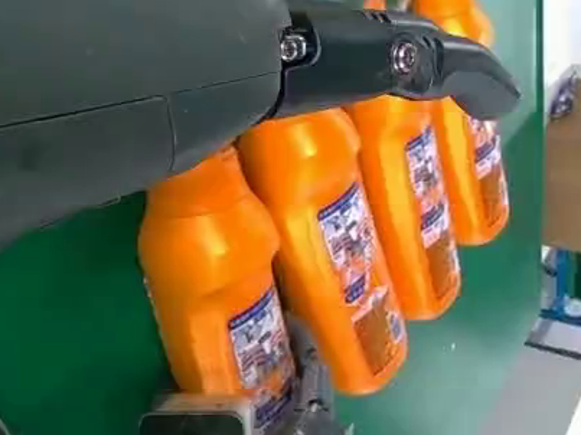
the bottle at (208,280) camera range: 0.33 m
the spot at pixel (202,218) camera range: 0.33 m
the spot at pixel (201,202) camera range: 0.33 m
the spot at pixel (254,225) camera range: 0.35 m
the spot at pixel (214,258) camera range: 0.33 m
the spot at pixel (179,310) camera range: 0.34 m
